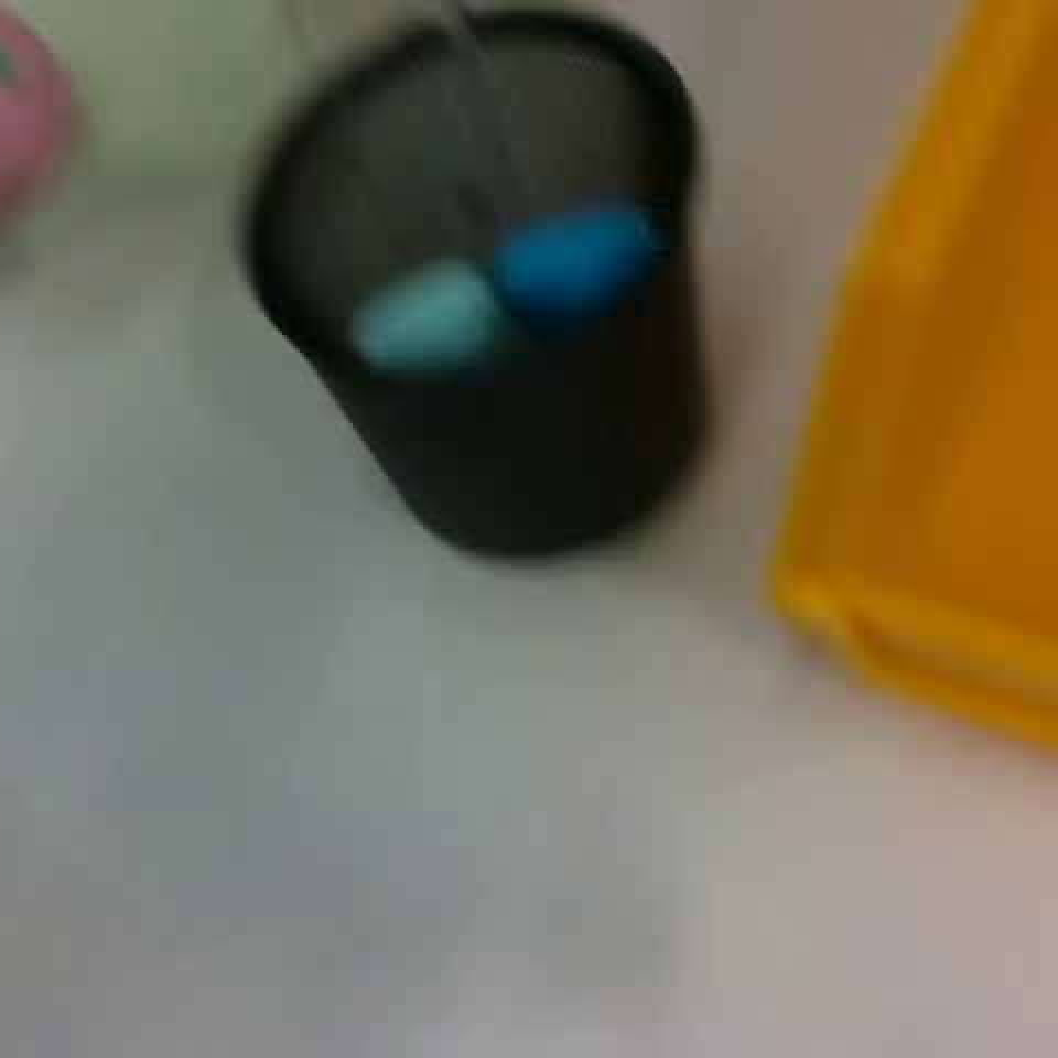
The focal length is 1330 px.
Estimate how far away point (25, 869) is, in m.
0.326
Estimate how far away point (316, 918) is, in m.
0.302
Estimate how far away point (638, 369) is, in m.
0.260
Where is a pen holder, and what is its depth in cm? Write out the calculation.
Pixel: (530, 441)
Endpoints: (253, 287), (692, 271)
Span in the image = sqrt((692 - 253)^2 + (287 - 271)^2) = 439 px
Physical span: about 8.3 cm
Distance = focal length * physical span / span in the image = 1330 * 8.3 / 439 = 25.1 cm
